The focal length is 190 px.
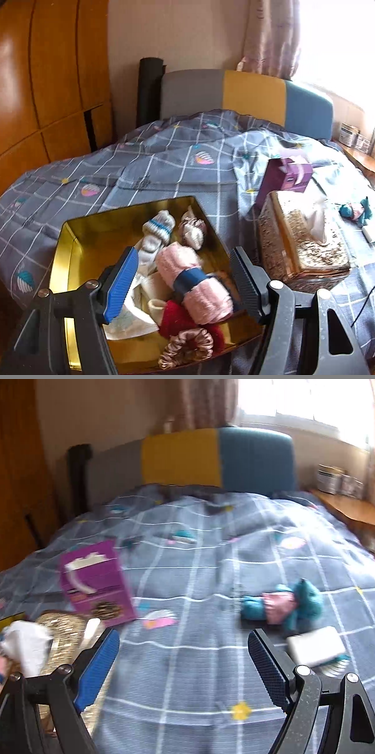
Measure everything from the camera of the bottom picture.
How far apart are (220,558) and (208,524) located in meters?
0.225

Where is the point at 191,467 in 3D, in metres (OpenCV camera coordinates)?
(0.024, -0.468, 0.815)

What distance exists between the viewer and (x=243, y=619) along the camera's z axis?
0.319m

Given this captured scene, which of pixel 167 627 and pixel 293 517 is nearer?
pixel 167 627

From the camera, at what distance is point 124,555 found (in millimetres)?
517

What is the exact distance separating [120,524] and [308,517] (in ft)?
2.051

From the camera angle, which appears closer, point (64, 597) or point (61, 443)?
point (64, 597)

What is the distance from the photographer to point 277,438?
2.278 ft

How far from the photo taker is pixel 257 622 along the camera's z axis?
30.9cm

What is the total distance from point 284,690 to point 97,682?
8.6 cm

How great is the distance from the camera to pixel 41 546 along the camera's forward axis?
3.556 ft

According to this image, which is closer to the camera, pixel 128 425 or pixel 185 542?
pixel 185 542

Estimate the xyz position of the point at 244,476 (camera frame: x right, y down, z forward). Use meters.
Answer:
(0.263, -0.416, 0.793)

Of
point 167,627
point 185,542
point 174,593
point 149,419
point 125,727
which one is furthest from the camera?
point 149,419

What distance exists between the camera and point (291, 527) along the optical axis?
0.480 metres

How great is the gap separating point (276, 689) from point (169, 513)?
24.90 inches

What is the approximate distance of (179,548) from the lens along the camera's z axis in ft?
1.766

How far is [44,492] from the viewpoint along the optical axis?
3.492ft

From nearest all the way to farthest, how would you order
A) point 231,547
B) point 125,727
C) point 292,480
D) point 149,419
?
point 125,727, point 231,547, point 292,480, point 149,419

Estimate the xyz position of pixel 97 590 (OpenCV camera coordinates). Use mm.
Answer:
(-138, 35, 269)

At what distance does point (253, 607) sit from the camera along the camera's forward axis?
0.999 feet

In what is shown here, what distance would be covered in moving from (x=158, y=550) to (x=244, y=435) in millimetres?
700

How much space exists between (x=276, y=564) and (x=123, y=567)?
0.375 meters
